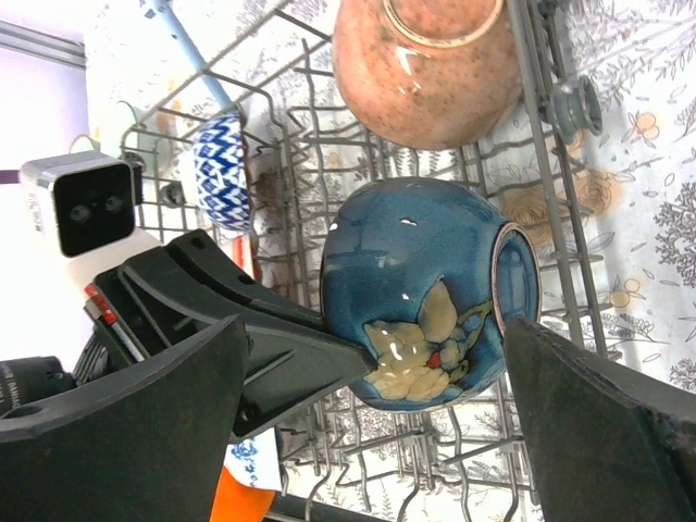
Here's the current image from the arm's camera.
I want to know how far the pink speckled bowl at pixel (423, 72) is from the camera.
Approx. 0.255 meters
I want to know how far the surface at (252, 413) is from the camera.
Approx. 0.228 meters
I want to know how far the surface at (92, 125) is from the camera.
Approx. 0.825 meters
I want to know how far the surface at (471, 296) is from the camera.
Approx. 0.192 meters
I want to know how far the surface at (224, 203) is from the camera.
Approx. 0.416 meters
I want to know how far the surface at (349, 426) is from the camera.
Approx. 0.428 meters
